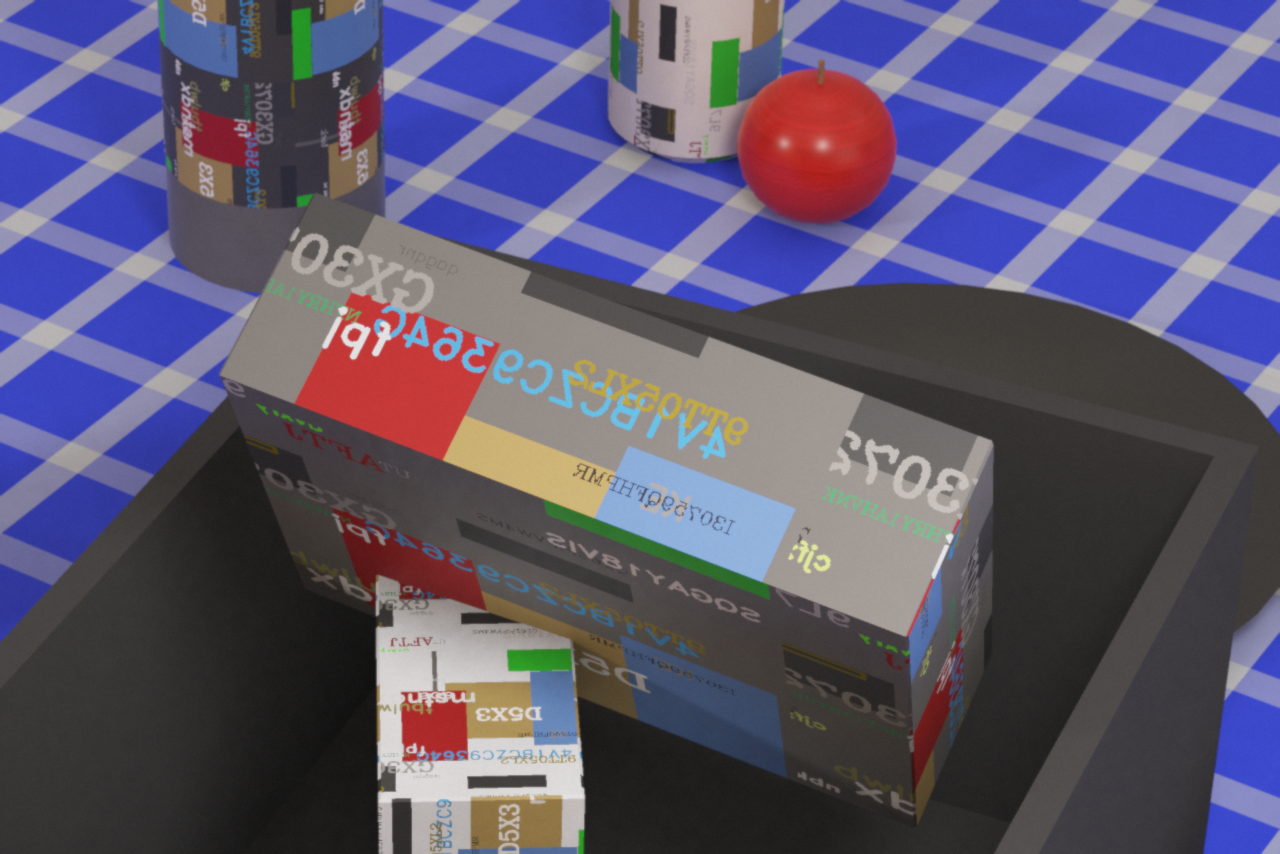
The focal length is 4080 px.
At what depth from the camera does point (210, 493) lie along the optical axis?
1.250 metres

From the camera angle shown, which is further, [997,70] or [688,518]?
[997,70]

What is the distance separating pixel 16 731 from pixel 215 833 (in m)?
0.166

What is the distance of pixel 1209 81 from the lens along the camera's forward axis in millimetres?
1785

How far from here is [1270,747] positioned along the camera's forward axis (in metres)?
1.410

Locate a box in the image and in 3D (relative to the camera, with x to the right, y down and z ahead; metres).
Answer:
(626,501), at (-0.004, 0.020, 1.098)

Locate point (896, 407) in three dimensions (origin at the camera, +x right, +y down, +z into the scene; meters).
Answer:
(0.069, -0.005, 1.104)

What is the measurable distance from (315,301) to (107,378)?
0.462 meters

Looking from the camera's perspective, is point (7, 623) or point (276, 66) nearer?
point (7, 623)

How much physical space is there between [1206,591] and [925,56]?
1.963ft

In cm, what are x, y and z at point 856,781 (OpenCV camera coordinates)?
(6.4, 10.4, 120.1)

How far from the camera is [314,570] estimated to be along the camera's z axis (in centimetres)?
124.3

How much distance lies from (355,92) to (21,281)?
15.8 cm

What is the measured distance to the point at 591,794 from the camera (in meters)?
1.376

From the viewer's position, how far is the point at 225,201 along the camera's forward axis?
1.608 meters

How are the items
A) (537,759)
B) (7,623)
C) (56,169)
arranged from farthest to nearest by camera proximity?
(56,169), (7,623), (537,759)

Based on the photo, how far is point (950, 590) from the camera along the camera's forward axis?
3.663 ft

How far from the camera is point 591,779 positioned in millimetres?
1383
